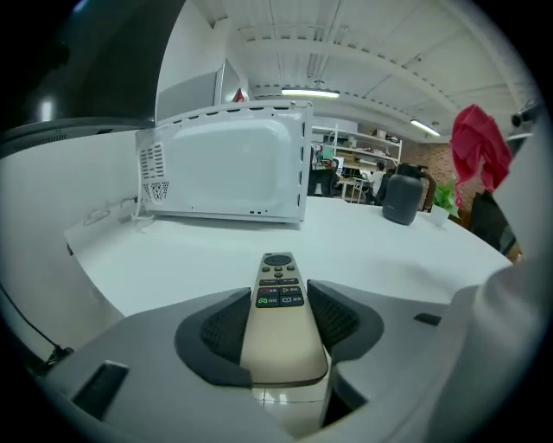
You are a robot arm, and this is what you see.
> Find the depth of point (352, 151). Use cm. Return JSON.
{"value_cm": 282}
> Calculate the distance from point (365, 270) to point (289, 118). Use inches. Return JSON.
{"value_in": 12}
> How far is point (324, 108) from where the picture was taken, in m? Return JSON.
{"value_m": 2.71}
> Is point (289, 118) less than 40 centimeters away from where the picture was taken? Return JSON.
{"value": true}
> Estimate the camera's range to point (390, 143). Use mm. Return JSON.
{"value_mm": 2504}
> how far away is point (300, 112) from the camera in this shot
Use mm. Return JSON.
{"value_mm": 196}
